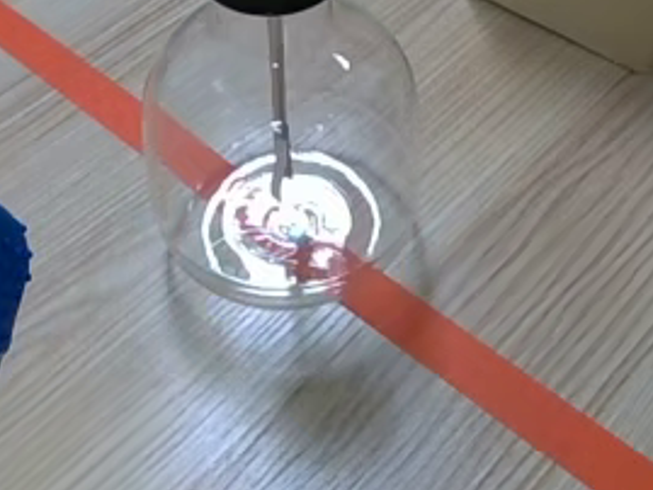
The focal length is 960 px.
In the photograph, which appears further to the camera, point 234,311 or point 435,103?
point 435,103

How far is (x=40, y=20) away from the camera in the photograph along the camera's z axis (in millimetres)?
439

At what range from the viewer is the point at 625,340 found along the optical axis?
0.325 meters

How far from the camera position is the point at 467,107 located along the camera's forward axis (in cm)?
39.5

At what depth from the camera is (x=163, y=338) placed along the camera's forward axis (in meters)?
0.333

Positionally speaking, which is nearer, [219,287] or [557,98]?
[219,287]

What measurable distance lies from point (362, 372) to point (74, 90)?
185 millimetres

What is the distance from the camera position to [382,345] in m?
0.328

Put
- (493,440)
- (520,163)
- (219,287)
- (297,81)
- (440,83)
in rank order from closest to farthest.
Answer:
(297,81) < (493,440) < (219,287) < (520,163) < (440,83)

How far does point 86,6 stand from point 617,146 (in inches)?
9.81

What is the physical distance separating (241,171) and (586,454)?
0.456 ft

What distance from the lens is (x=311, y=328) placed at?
0.333m

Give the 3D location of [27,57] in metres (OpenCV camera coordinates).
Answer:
(-0.134, -0.085, 0.424)

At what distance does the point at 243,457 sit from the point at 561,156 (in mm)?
173

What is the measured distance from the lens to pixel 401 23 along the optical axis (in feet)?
1.404

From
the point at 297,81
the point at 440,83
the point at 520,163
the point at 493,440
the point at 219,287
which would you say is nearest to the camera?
the point at 297,81

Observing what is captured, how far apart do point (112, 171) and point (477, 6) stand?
182 mm

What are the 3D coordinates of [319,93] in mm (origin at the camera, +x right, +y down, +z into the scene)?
(-2, -45, 282)

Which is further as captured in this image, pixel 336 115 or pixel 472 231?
pixel 472 231

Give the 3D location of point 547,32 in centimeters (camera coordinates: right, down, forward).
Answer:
(9.9, -9.5, 42.2)

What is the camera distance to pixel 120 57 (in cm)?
42.2

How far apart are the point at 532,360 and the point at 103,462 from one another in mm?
144

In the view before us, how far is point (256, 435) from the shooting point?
30.9 centimetres
